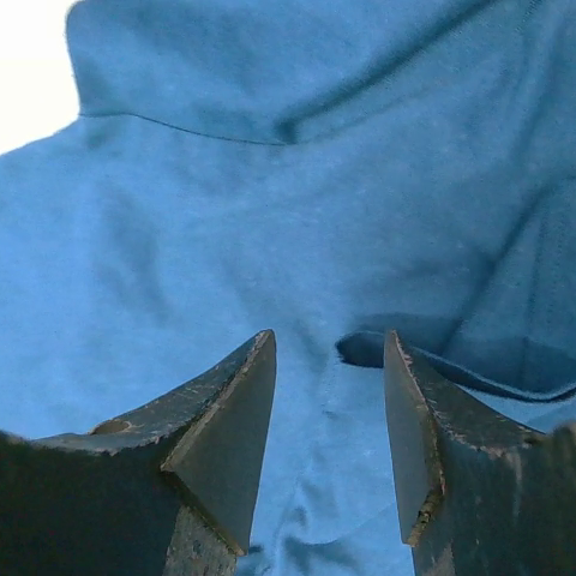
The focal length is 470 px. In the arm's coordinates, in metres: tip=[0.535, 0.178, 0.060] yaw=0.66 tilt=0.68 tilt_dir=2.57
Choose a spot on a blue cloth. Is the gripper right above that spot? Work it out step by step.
Blue cloth: pixel (480, 179)
Where the gripper would land: (357, 309)
Error right in the image: about 0.043 m
Error up in the image: about 0.050 m
Image right, in the arm's axes = (cos(yaw), sin(yaw)) = (cos(0.66), sin(0.66)) = (0.790, 0.613)
Image up, in the arm's axes = (-sin(yaw), cos(yaw)) = (-0.613, 0.790)
Move = error right * image right + error up * image up = 0.043 * (0.790, 0.613) + 0.050 * (-0.613, 0.790) = (0.003, 0.066) m
Goal = tip + move = (0.535, 0.178) + (0.003, 0.066) = (0.538, 0.244) m
Distance to move = sqrt(0.003^2 + 0.066^2) = 0.066 m
Lined up (within 0.02 m)? 0.066 >= 0.02, so no
